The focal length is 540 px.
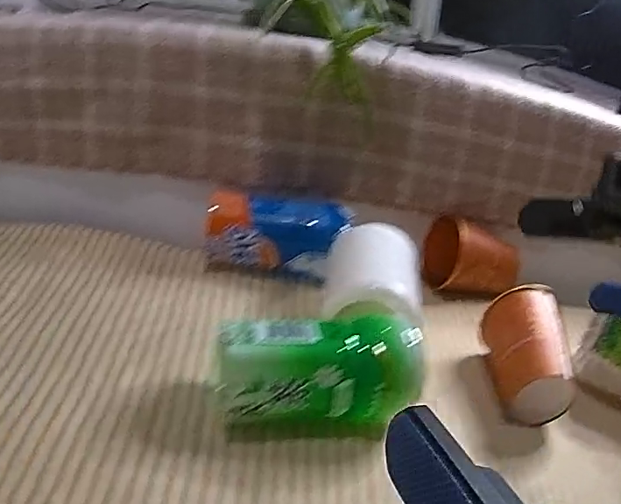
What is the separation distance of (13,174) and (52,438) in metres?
0.303

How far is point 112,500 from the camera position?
233mm

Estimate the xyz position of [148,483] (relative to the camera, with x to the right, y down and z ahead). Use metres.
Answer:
(-0.078, 0.120, 0.250)

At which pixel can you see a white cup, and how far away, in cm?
(372, 270), 36.9 cm

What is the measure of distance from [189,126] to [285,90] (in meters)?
0.088

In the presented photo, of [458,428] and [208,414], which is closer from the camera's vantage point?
[208,414]

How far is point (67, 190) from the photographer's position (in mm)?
467

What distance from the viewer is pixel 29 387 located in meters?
0.283

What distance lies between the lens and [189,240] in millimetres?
496

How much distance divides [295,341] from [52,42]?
0.328m

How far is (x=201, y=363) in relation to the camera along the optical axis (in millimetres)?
346

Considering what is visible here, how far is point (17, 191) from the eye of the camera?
18.14 inches

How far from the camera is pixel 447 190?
1.650ft

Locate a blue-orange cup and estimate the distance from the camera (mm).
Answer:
(271, 231), 438 mm

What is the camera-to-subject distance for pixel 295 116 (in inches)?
17.99

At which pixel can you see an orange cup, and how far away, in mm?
(530, 362), 347 mm

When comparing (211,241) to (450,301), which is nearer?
(211,241)

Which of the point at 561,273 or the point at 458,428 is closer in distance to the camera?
the point at 458,428

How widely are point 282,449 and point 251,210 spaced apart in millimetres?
208

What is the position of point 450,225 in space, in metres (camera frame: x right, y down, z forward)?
(0.136, -0.025, 0.509)
